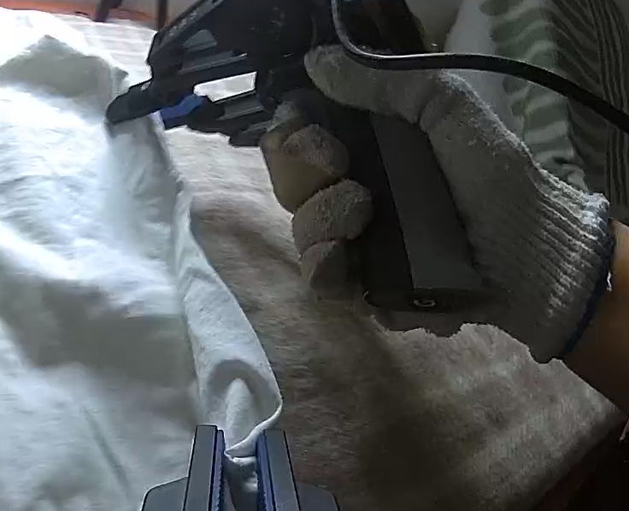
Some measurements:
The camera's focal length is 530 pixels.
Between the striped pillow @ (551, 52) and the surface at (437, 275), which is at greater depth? striped pillow @ (551, 52)
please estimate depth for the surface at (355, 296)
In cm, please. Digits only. 19.4
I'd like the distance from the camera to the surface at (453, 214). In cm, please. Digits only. 18.5
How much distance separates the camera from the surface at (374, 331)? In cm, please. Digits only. 26.9
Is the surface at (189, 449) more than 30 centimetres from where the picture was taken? nope
